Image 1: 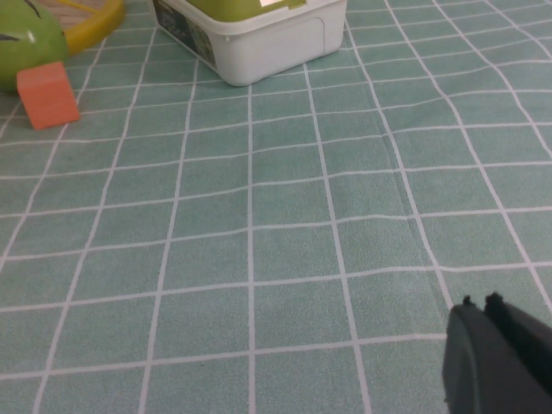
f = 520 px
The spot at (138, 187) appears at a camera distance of 331 mm.
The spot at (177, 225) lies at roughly 301 mm from the camera.
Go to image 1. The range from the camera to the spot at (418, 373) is 219 mm.
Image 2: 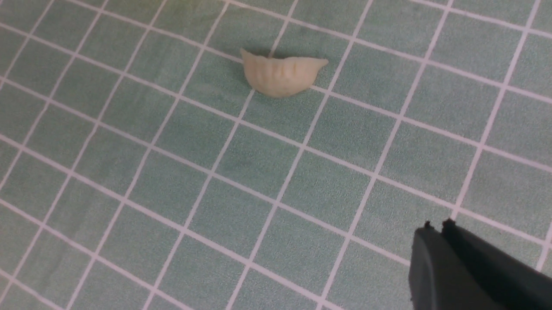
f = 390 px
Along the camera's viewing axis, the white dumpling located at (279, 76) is 234 mm out.
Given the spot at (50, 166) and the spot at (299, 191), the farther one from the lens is the spot at (50, 166).
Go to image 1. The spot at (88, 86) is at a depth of 436 mm.
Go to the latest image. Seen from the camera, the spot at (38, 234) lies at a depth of 269 mm.
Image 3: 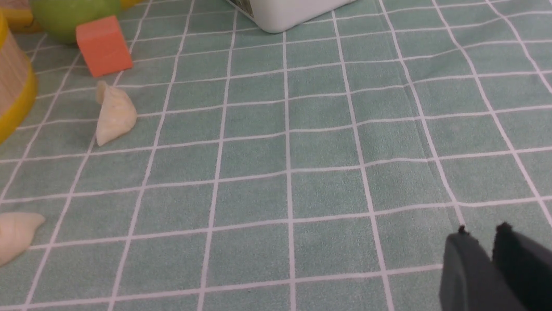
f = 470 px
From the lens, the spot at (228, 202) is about 284 mm away.
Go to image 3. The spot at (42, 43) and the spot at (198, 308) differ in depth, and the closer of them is the spot at (198, 308).
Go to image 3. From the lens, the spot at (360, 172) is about 284 mm away.
